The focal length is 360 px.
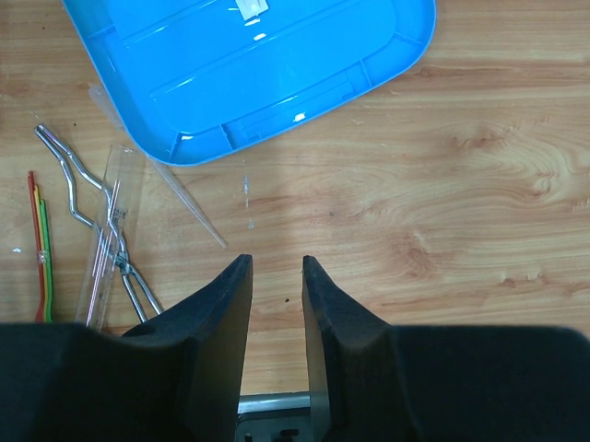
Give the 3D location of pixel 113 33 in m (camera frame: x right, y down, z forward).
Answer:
(-0.131, -0.136, 0.261)

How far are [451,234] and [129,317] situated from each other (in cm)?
27.2

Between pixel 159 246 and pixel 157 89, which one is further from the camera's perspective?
pixel 159 246

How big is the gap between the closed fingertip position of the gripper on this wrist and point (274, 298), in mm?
152

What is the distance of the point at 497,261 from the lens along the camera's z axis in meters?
0.295

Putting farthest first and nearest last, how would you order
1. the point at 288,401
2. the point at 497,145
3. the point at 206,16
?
the point at 288,401
the point at 497,145
the point at 206,16

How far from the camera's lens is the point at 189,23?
26.1cm

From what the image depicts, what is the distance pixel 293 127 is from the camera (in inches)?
10.97

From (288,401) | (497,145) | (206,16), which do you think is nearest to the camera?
(206,16)

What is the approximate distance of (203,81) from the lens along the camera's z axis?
0.874ft

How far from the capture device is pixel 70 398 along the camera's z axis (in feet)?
0.108

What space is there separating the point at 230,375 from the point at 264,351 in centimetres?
21.4

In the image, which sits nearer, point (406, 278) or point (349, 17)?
point (349, 17)

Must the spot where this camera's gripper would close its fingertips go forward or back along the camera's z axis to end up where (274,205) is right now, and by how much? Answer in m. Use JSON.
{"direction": "forward", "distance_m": 0.137}

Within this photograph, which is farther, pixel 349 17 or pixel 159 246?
pixel 159 246

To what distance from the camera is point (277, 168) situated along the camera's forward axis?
282mm

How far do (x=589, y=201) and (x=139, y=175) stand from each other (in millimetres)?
365

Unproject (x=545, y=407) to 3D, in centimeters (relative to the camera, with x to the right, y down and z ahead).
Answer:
(2.1, 1.6, 2.9)

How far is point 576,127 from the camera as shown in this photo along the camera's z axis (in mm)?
284

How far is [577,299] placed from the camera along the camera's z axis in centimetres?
30.1

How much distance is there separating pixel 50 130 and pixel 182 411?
0.289 m

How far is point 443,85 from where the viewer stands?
0.911ft

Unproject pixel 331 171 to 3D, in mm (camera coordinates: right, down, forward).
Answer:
(31, -37, 284)

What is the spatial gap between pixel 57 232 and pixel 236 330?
0.249 metres

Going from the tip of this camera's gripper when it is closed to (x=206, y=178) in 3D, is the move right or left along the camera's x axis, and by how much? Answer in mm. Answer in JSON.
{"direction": "left", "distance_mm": 61}

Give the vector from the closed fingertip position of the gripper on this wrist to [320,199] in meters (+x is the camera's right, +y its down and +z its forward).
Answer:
(0.029, -0.035, 0.137)

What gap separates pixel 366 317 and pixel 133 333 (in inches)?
2.03
